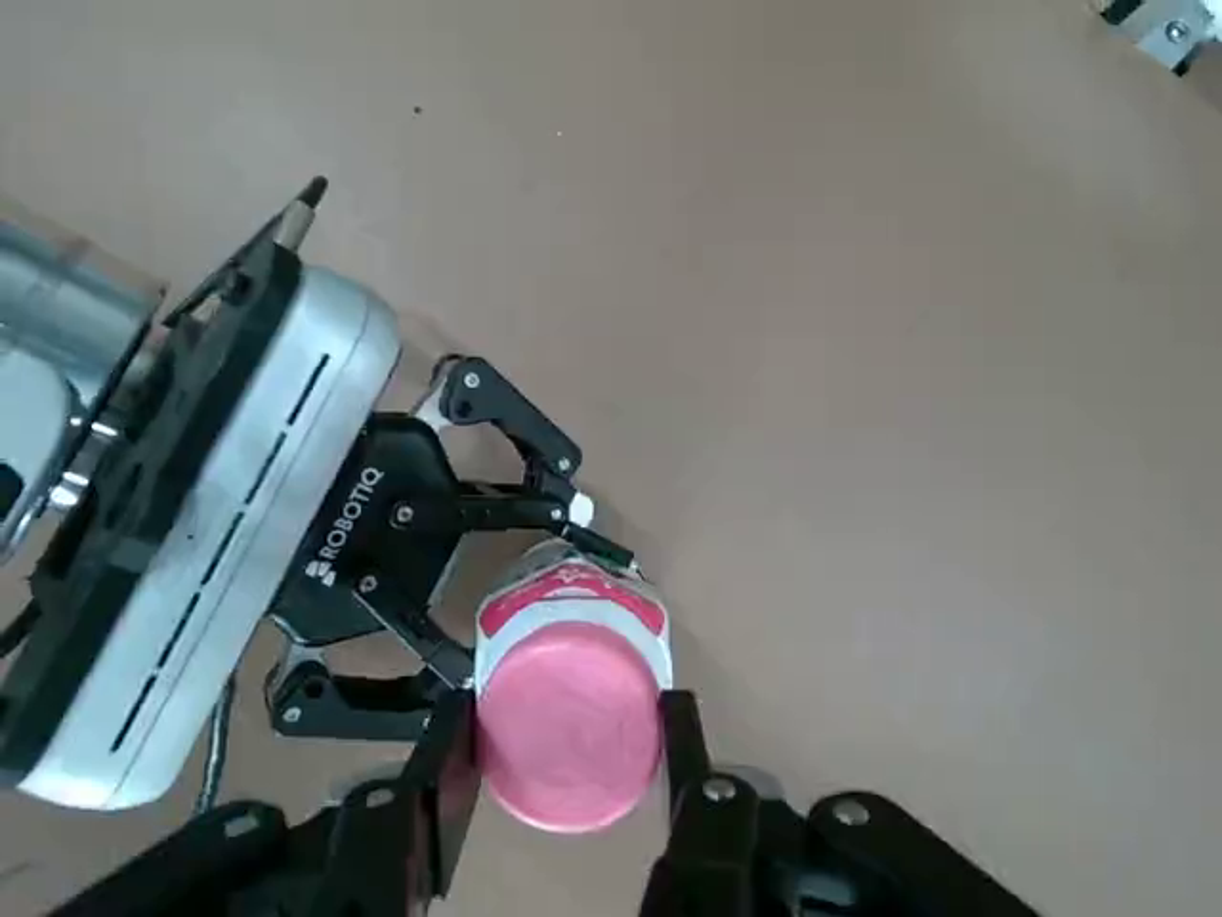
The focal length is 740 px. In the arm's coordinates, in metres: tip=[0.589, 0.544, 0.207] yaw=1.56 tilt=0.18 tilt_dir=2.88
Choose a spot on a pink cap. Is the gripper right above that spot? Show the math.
Pink cap: at (566, 725)
Going straight down, the gripper lands at: (573, 720)
Offset right in the picture ~ -0.001 m
Offset up in the picture ~ 0.004 m
Picture right, in the arm's axes = (cos(yaw), sin(yaw)) = (cos(1.56), sin(1.56)) = (0.011, 1.000)
Picture up, in the arm's axes = (-sin(yaw), cos(yaw)) = (-1.000, 0.011)
Move = offset right * picture right + offset up * picture up = -0.001 * (0.011, 1.000) + 0.004 * (-1.000, 0.011) = (-0.004, -0.001) m
New position = tip + move = (0.589, 0.544) + (-0.004, -0.001) = (0.585, 0.543) m
Length of the move = sqrt((-0.004)**2 + (-0.001)**2) = 0.004 m
Lined up (within 0.02 m)? 0.004 < 0.02, so yes
